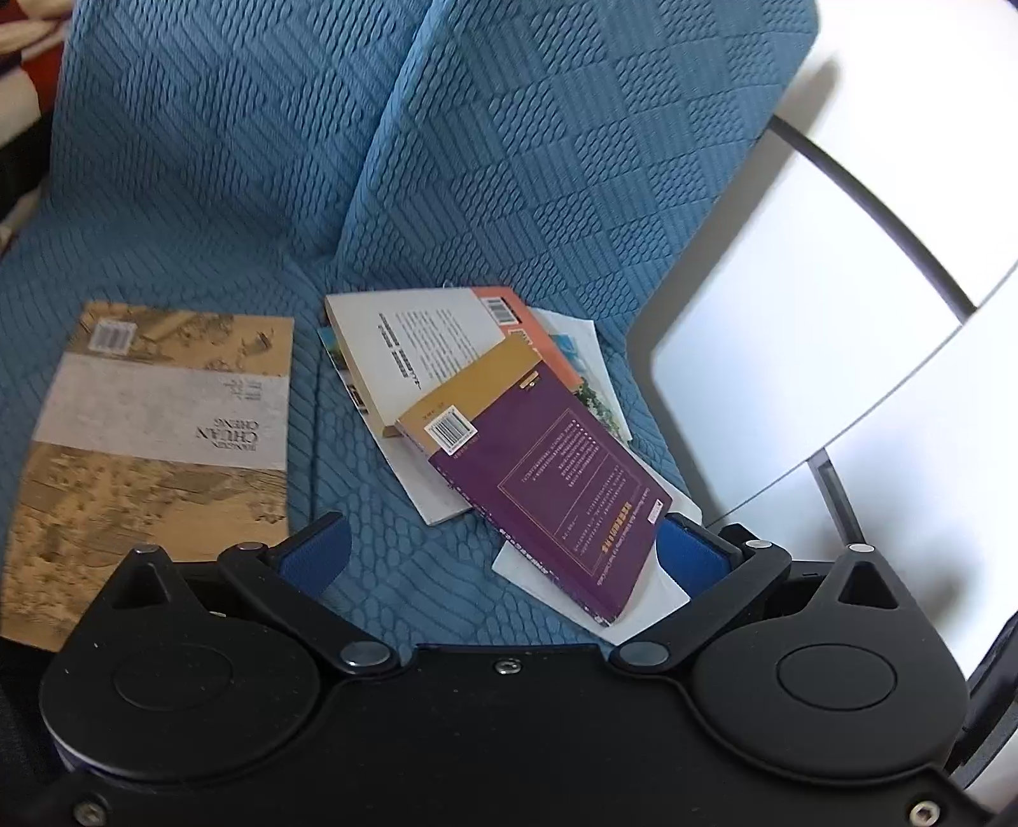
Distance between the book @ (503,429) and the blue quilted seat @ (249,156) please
roughly 33.8 cm
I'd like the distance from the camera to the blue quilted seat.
roughly 34.9 cm
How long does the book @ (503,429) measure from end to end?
roughly 21.6 cm
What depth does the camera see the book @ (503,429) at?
roughly 36.9 cm
